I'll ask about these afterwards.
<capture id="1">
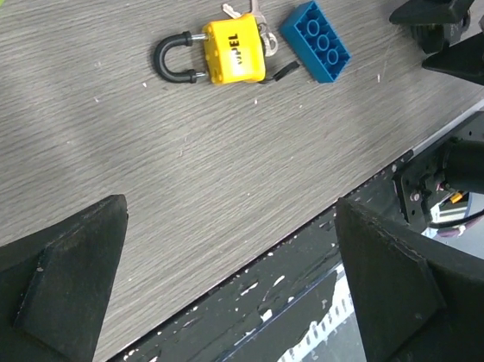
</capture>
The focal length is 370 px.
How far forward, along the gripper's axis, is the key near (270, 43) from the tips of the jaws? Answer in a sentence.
The gripper's remaining advance to be level with the key near (270, 43) is 17.7 centimetres.
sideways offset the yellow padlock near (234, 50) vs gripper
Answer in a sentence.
I need to move sideways to line up with the yellow padlock near (234, 50), and the move is 0.2 centimetres right.
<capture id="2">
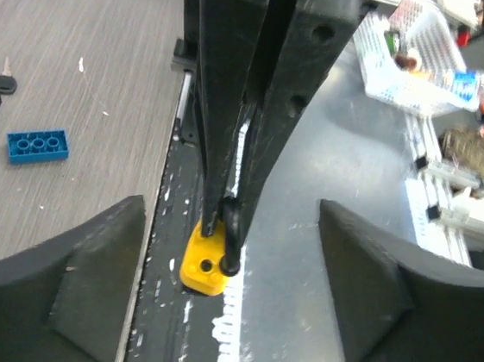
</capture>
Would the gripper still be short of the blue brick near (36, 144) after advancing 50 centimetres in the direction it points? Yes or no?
no
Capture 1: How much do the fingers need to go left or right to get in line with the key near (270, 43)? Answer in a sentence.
Compared with the fingertips, the key near (270, 43) sits off to the side by 3.1 centimetres right.
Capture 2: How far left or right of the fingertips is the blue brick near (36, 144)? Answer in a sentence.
Seen from the wrist camera, the blue brick near (36, 144) is offset from the fingertips by 23.8 centimetres left.
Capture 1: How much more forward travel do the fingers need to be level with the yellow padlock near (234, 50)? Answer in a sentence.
The along-axis distance from the fingertips to the yellow padlock near (234, 50) works out to 14.5 centimetres.
